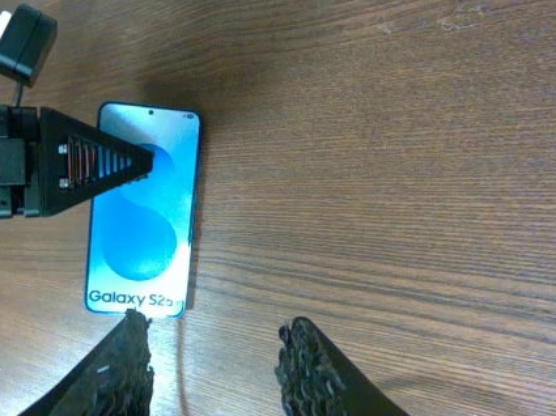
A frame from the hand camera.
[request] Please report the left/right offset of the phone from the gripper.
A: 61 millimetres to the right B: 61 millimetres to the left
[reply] B
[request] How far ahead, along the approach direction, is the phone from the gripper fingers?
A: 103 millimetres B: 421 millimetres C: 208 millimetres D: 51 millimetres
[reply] C
